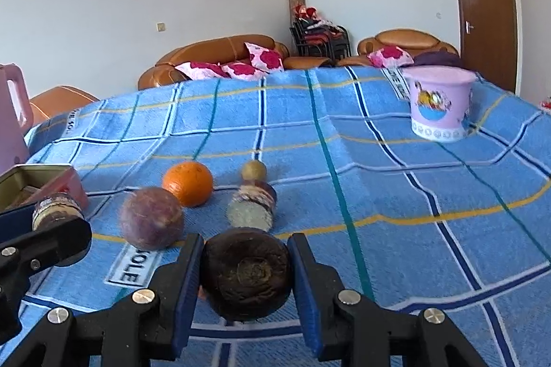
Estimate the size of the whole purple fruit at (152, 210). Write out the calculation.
True span ≈ 4.7 cm
Opposite edges: (152, 186), (152, 251)
Span in the image = 251 - 186 = 65 px
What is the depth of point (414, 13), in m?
3.011
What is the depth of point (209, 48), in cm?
279.4
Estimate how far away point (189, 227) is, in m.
0.231
